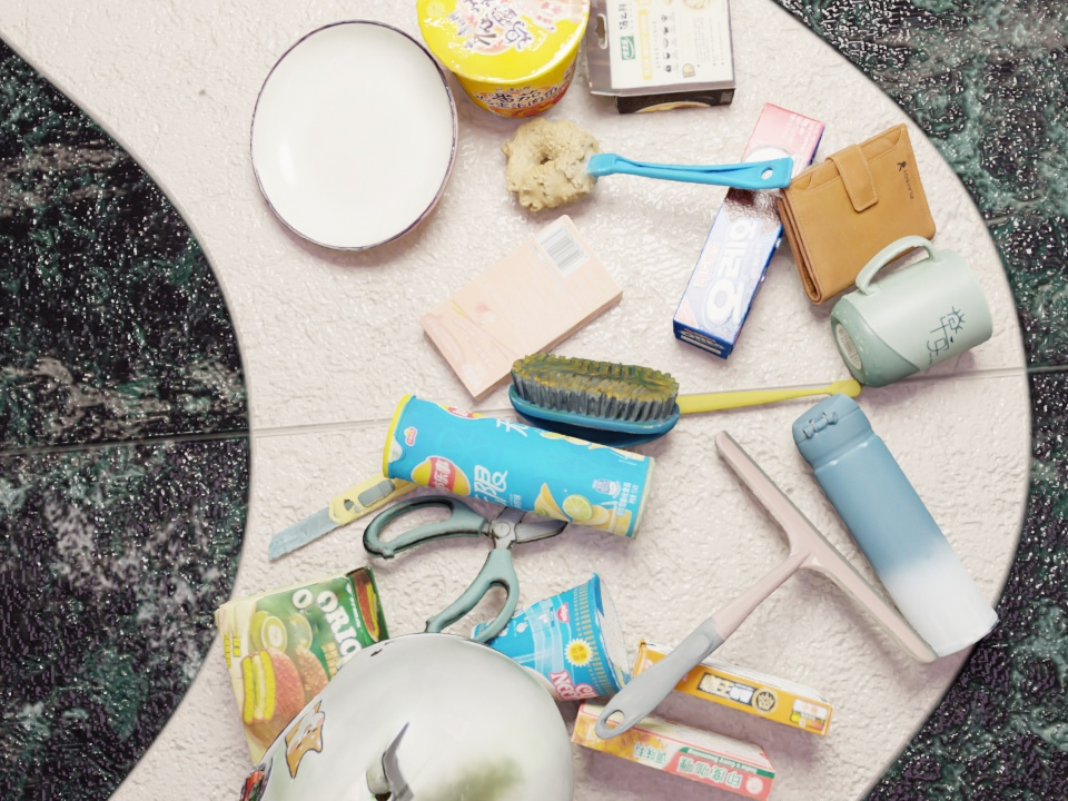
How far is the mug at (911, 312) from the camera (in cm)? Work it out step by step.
Opposite edges: (836, 345), (975, 276)
Real size parallel to the image plane: about 12.6 cm
Size in pixels = sqrt((975 - 836)^2 + (345 - 276)^2) = 155 px
Focal length: about 1020 px
Distance = focal length * real size / size in pixels = 1020 * 12.6 / 155 = 82.9 cm
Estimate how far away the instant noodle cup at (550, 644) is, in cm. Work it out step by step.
Opposite edges: (489, 646), (608, 591)
Real size parallel to the image plane: about 10.5 cm
Size in pixels = sqrt((608 - 489)^2 + (646 - 591)^2) = 131 px
Distance = focal length * real size / size in pixels = 1020 * 10.5 / 131 = 81.8 cm
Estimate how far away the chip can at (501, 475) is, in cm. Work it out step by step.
Opposite edges: (388, 433), (646, 499)
Real size parallel to the image plane: about 21.7 cm
Size in pixels = sqrt((646 - 388)^2 + (499 - 433)^2) = 266 px
Distance = focal length * real size / size in pixels = 1020 * 21.7 / 266 = 83.2 cm
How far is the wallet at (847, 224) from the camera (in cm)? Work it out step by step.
Opposite edges: (789, 246), (921, 181)
Real size parallel to the image plane: about 12.0 cm
Size in pixels = sqrt((921 - 789)^2 + (246 - 181)^2) = 147 px
Distance = focal length * real size / size in pixels = 1020 * 12.0 / 147 = 83.3 cm
